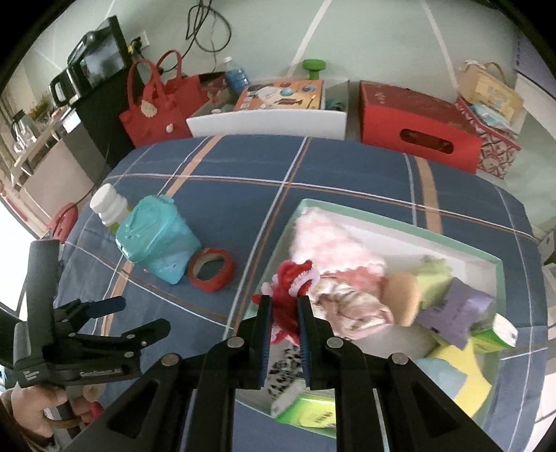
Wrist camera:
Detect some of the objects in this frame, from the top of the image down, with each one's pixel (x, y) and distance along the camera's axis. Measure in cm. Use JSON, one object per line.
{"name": "red handbag", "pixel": [157, 116], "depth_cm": 47.5}
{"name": "red cardboard box", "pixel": [407, 121], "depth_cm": 36.4}
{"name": "white box", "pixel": [321, 123], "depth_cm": 39.7}
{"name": "white bottle", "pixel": [112, 208], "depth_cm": 25.6}
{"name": "white tray", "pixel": [403, 246], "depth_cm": 23.4}
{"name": "red tape roll", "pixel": [224, 276], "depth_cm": 23.9}

